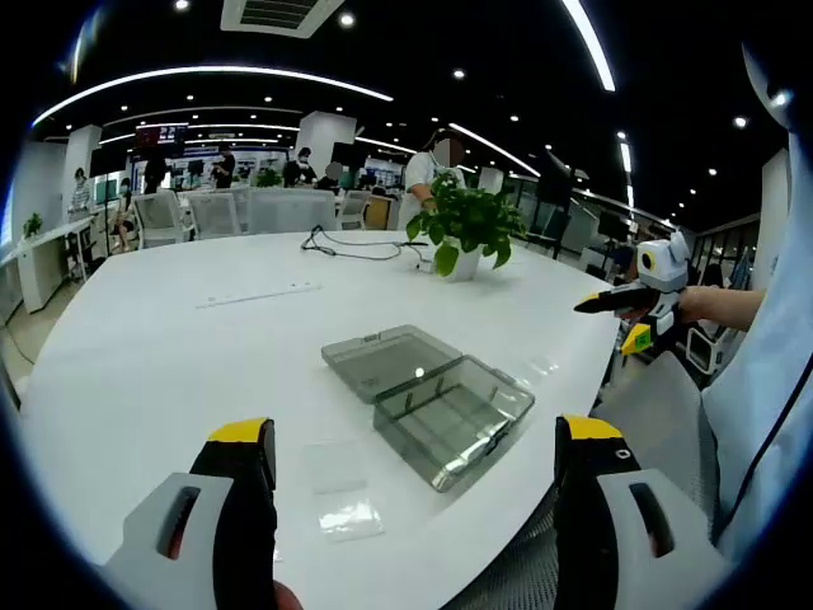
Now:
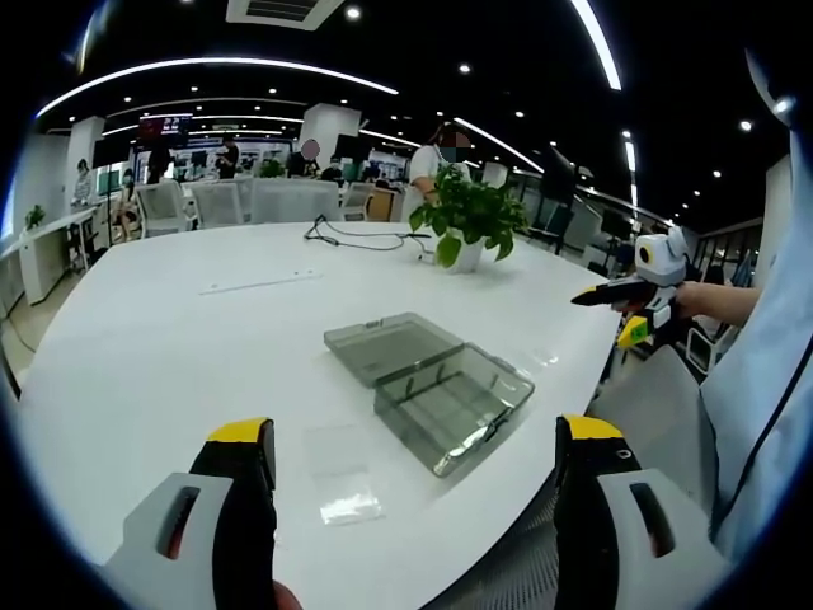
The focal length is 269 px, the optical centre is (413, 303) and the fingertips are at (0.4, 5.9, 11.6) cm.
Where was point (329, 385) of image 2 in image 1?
[327, 401]
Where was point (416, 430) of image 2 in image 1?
[415, 445]
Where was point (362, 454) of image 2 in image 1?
[361, 470]
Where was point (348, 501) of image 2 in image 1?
[347, 515]
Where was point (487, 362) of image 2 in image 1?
[486, 374]
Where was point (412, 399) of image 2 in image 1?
[411, 413]
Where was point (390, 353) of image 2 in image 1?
[389, 368]
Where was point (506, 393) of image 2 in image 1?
[505, 404]
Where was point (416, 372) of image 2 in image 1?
[414, 387]
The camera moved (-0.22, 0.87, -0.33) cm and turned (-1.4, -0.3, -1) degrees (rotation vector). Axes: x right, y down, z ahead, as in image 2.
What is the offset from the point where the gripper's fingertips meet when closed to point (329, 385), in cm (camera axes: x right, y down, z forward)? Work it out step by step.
Match in image 1: (327, 401)
Lens distortion: small
Without the rotation = (327, 401) rotated by (1.4, 0.3, 1) degrees = (328, 392)
Disparity in y = 392 - 385 = 7 px, too small to triangulate
Estimated depth ~ 30.0 cm
Right of the camera ~ -10.0 cm
Down from the camera ~ 9.8 cm
From the fingertips = (right, down, depth) - fingertips = (-10.0, 9.8, 30.0) - (0.4, 5.9, 11.6) = (-10.4, 3.9, 18.4) cm
Between the fingers? no
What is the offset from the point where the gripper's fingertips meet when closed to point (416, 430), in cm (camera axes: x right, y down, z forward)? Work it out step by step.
Match in image 1: (415, 445)
Lens distortion: small
Without the rotation = (415, 445) rotated by (1.4, 0.3, 1) degrees = (414, 437)
Disparity in y = 437 - 430 = 7 px, too small to triangulate
Estimated depth ~ 22.0 cm
Right of the camera ~ 0.2 cm
Down from the camera ~ 11.3 cm
From the fingertips = (right, down, depth) - fingertips = (0.2, 11.3, 22.0) - (0.4, 5.9, 11.6) = (-0.2, 5.4, 10.4) cm
Between the fingers? no
